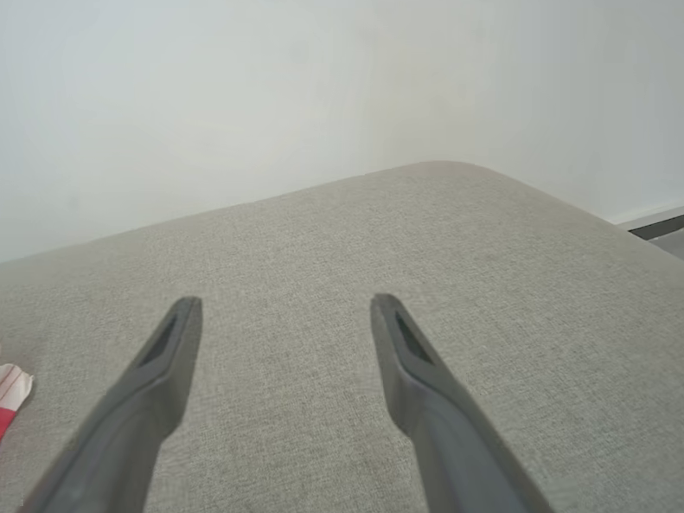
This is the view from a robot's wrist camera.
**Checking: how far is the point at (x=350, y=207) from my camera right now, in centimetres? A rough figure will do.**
Close to 40 cm.

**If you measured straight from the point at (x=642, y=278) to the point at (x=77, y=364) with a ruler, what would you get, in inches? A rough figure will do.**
14 in

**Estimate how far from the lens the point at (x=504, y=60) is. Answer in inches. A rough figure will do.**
Estimated at 25 in.

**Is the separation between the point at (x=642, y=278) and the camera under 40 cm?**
yes

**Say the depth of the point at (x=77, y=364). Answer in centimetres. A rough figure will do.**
24 cm from the camera.

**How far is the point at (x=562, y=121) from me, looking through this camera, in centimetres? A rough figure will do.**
About 71 cm.

